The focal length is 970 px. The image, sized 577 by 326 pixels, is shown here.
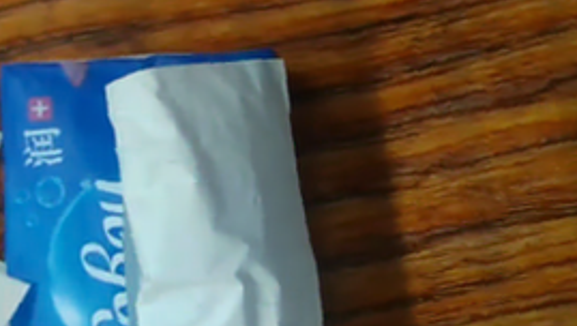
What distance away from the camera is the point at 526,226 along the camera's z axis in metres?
0.37

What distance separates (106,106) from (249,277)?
78 millimetres

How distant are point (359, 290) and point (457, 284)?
3.9 centimetres

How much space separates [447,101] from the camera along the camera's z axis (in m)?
0.38

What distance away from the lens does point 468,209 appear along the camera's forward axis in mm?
375

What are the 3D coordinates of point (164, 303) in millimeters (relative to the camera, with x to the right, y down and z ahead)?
(-39, 44, 311)

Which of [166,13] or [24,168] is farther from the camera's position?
[166,13]

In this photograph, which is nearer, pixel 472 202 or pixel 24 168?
pixel 24 168

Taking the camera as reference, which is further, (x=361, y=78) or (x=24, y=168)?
(x=361, y=78)

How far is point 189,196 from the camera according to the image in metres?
0.31

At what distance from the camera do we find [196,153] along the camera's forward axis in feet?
1.01

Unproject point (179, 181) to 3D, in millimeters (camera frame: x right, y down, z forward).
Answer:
(-34, 6, 309)

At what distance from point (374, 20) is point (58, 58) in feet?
0.41

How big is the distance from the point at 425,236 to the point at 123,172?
0.12m

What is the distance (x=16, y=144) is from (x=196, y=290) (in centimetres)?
8.6

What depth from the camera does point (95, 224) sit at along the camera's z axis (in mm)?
333

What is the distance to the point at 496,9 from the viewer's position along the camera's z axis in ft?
1.24

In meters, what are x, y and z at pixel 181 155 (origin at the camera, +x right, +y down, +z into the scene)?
(-0.034, -0.002, 0.307)

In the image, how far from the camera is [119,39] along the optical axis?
389 mm

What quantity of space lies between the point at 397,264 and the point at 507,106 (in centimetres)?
7.6

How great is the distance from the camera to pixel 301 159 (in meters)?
0.38
